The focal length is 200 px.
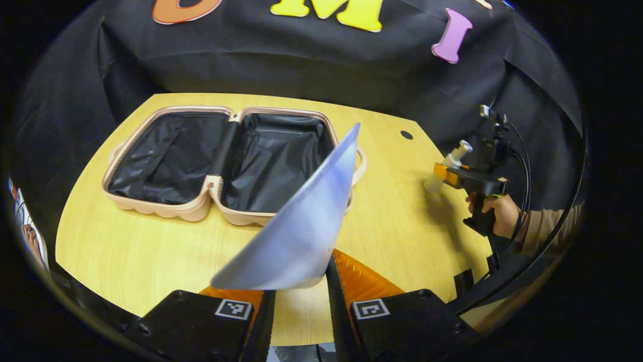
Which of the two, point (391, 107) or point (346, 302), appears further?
point (391, 107)

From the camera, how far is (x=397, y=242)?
1.226 ft

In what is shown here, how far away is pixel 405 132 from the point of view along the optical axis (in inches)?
27.41

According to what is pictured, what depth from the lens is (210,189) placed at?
0.271 metres

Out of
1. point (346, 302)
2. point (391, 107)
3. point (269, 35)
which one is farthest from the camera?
point (391, 107)

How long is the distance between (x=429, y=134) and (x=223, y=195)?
92.5 centimetres

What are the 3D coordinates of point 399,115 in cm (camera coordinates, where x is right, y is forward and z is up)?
(34.3, 75.3, 31.8)

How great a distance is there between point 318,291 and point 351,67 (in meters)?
0.701

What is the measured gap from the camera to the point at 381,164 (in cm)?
52.3

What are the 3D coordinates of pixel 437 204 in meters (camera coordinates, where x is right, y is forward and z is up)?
(0.332, 0.481, -0.079)

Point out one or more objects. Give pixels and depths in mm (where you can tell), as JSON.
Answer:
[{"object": "flat silvery-blue sachet", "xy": [299, 223]}, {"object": "bottle", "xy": [454, 157], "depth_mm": 379}, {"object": "suitcase", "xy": [223, 170], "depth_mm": 298}]

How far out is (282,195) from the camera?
0.369 metres

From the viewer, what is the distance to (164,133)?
32.9 centimetres

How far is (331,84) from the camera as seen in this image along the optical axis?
0.598 metres

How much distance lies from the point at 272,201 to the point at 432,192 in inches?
17.41

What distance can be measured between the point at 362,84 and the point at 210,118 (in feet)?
1.712

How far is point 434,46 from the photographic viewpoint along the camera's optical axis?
0.455m

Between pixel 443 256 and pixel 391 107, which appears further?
pixel 391 107
